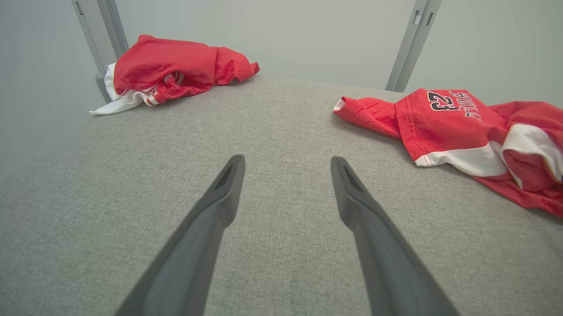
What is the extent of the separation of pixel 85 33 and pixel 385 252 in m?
0.937

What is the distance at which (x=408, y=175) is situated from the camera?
236 millimetres

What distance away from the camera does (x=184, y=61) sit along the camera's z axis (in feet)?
1.092

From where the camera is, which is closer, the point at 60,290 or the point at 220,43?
the point at 60,290

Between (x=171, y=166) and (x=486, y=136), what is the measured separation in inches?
13.46

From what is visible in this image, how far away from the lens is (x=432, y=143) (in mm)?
249

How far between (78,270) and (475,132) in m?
0.392

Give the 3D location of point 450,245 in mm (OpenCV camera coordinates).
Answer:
(147, 82, 182)

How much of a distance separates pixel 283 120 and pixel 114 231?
22.6 centimetres

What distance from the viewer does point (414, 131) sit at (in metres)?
0.255

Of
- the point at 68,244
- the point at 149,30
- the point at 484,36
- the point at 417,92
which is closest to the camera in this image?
the point at 68,244

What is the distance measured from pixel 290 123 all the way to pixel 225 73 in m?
0.177

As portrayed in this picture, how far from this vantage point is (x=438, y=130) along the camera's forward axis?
242 millimetres

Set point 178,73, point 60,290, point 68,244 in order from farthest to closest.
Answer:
point 178,73 → point 68,244 → point 60,290

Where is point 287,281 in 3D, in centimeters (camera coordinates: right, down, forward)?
(0.4, 10.0, 16.3)

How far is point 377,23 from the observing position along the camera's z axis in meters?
0.639

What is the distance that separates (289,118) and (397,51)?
22.67 inches

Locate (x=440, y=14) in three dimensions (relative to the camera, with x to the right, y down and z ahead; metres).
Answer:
(0.465, -0.402, 0.606)

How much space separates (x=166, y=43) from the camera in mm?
374

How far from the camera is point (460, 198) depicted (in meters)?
0.217

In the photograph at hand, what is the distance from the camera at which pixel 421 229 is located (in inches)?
7.51

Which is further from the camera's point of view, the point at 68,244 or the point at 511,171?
the point at 511,171

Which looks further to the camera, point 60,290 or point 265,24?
point 265,24
